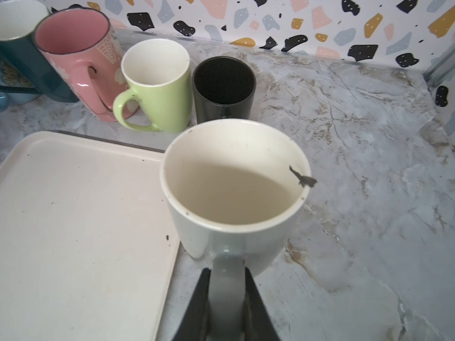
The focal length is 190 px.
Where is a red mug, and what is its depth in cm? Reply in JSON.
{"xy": [77, 43], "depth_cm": 26.4}
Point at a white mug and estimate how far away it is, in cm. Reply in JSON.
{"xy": [210, 159], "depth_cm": 13.3}
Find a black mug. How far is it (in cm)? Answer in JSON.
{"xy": [223, 78], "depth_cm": 27.0}
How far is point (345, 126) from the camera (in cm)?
33.8
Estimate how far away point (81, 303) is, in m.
0.21
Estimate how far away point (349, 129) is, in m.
0.34
